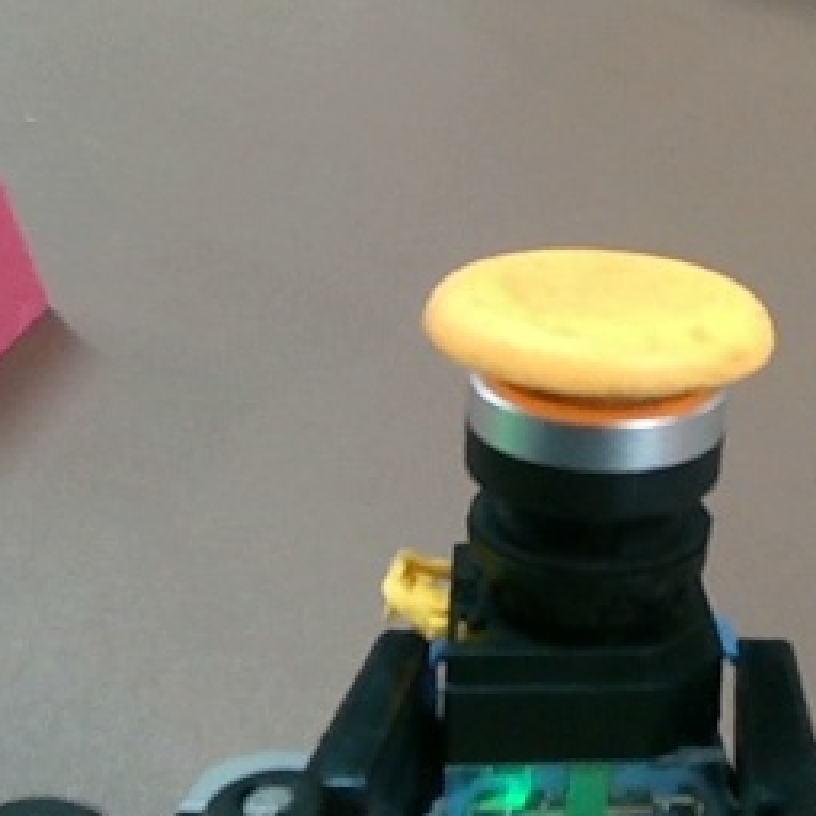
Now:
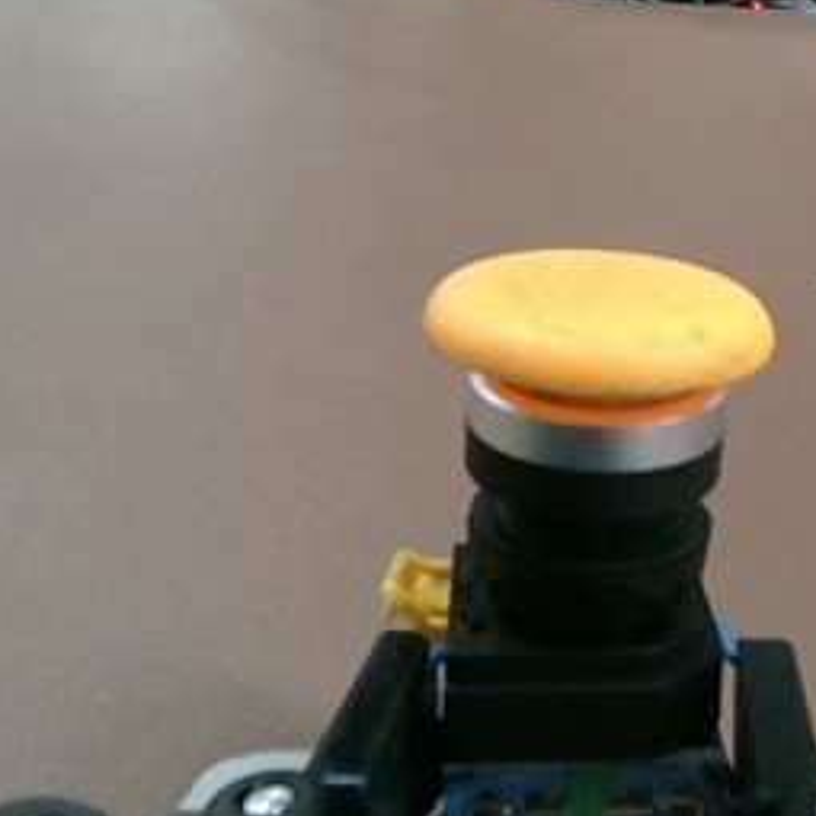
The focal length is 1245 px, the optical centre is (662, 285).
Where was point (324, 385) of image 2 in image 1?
hidden
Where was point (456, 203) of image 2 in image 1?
hidden
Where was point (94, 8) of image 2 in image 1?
[252, 50]
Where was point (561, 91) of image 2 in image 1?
[692, 189]
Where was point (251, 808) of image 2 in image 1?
on the gripper
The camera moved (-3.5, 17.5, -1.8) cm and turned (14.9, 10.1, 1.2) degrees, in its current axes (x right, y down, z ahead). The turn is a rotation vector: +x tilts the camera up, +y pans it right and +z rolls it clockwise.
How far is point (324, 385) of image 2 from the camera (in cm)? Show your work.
Same point in image 1: hidden, so can't triangulate
Estimated depth ≈ 28.5 cm
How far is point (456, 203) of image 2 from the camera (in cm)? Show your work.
Same point in image 1: hidden, so can't triangulate
Estimated depth ≈ 39.6 cm
